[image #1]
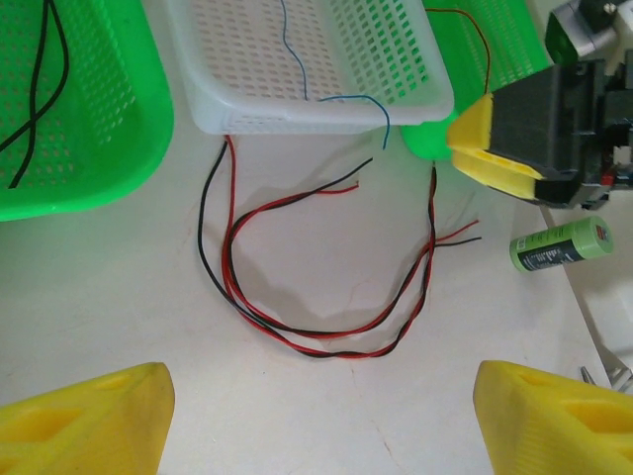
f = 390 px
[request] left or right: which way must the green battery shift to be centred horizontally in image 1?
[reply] left
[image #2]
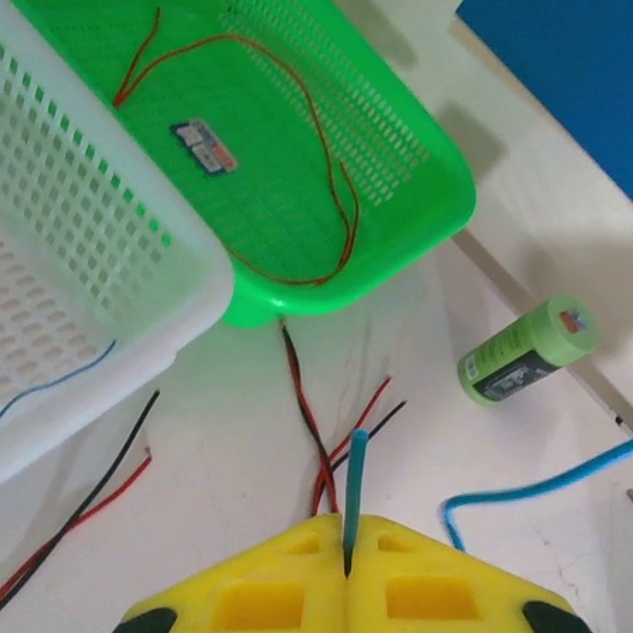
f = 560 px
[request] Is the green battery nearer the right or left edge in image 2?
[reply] right
